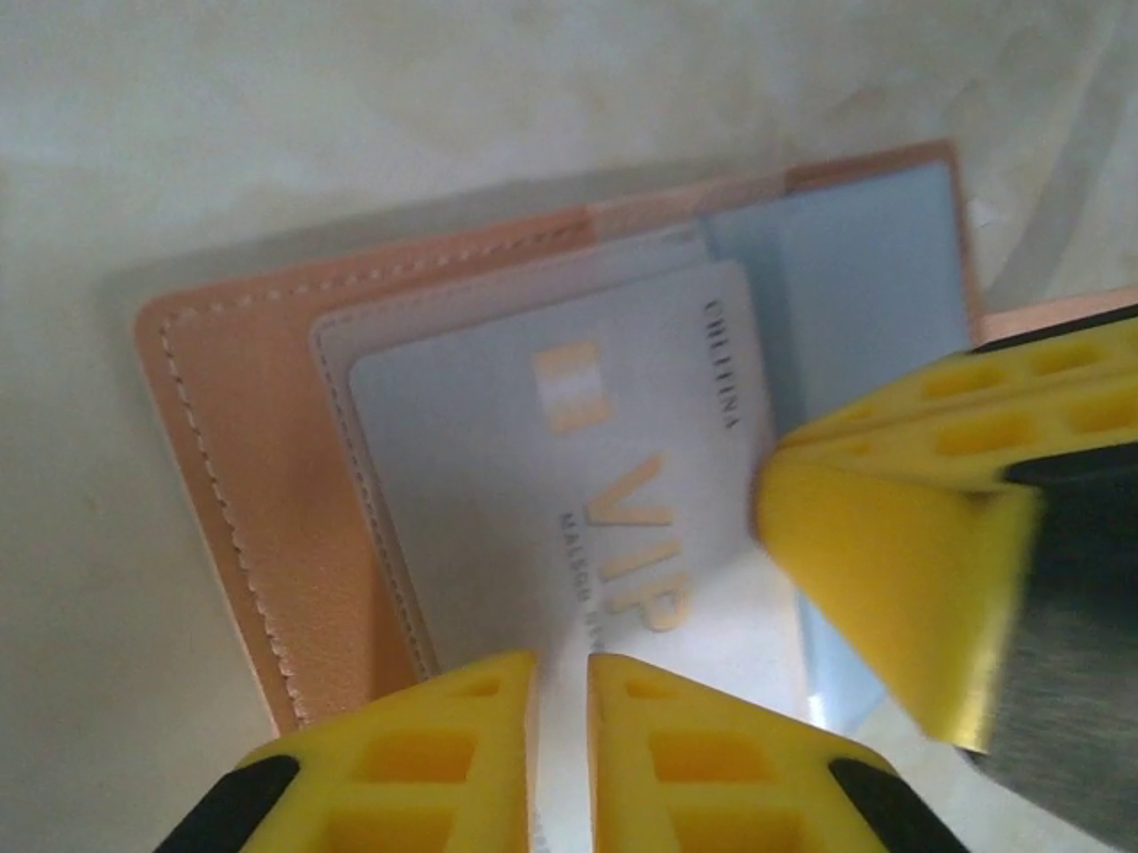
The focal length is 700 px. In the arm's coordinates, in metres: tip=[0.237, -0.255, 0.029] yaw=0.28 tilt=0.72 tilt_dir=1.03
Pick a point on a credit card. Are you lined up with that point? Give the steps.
Credit card: pixel (587, 482)
Spot straight below the gripper: (543, 676)
Error right in the image ~ 0.006 m
Error up in the image ~ 0.027 m
Image right, in the arm's axes = (cos(yaw), sin(yaw)) = (cos(0.28), sin(0.28)) = (0.961, 0.276)
Image up, in the arm's axes = (-sin(yaw), cos(yaw)) = (-0.276, 0.961)
Move = error right * image right + error up * image up = 0.006 * (0.961, 0.276) + 0.027 * (-0.276, 0.961) = (-0.002, 0.028) m
Goal = tip + move = (0.237, -0.255) + (-0.002, 0.028) = (0.235, -0.227) m
Distance to move = sqrt((-0.002)**2 + 0.028**2) = 0.028 m
Lined up (within 0.02 m)? 0.028 >= 0.02, so no
